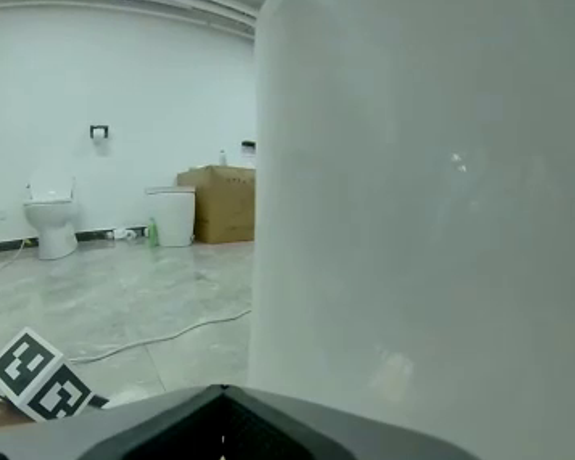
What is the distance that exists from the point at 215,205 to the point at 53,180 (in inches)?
53.19

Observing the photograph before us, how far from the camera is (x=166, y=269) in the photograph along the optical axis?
45.15 inches

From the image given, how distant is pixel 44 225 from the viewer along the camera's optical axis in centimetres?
107.5

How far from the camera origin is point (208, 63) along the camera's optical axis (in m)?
2.46

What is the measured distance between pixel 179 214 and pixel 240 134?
1595mm

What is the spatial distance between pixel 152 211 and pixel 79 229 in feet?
2.89

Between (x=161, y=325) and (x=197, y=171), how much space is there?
1.63 metres

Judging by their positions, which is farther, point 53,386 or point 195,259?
point 195,259

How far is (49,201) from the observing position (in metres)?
1.04

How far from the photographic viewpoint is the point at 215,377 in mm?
444

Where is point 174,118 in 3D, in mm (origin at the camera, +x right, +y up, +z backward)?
(-1105, 1210, -2284)

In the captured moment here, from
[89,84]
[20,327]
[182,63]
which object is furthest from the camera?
[182,63]

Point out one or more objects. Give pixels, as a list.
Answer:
- tub wall (479, 187)

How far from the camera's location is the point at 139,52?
6.340 feet

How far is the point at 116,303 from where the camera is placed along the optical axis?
70.2cm

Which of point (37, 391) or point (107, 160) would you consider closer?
point (37, 391)

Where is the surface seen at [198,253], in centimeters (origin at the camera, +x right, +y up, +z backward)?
(-59.4, -15.0, -156.2)

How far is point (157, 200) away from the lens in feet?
5.30
